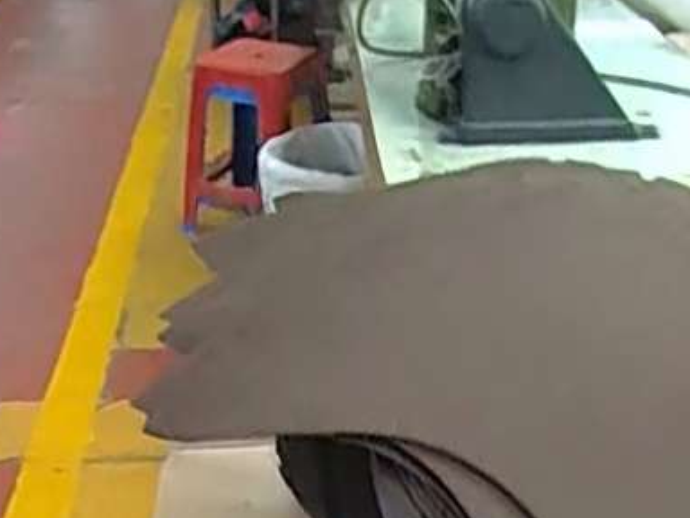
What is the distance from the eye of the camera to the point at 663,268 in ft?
1.58

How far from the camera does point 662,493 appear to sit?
409mm

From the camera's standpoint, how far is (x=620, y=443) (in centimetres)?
42.3

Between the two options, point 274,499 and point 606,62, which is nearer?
point 274,499

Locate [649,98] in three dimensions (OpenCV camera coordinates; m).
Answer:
(0.394, -0.208, 1.378)

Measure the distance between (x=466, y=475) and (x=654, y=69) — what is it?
130.2cm

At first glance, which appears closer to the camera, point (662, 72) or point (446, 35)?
point (446, 35)

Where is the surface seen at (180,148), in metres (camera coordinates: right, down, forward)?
(-0.394, -0.265, 2.547)

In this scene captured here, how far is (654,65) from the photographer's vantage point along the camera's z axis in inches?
63.04

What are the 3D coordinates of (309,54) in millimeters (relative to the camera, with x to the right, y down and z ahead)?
(-82, -476, 2480)

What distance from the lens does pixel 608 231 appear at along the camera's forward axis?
1.687ft

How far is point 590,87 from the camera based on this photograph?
4.098ft

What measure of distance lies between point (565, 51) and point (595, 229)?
0.78 metres

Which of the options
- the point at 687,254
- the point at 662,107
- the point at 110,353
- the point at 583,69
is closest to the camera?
the point at 687,254

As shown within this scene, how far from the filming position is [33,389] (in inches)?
84.16

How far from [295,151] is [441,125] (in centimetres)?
87.4

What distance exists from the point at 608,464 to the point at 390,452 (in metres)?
0.09

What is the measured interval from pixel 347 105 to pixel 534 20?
148.1 cm

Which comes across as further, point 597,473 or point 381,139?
point 381,139

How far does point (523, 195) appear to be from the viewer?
0.56m

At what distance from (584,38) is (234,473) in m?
1.14

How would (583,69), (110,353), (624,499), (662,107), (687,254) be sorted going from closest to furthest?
(624,499) < (687,254) < (583,69) < (662,107) < (110,353)

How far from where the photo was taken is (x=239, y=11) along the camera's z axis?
273.3 cm
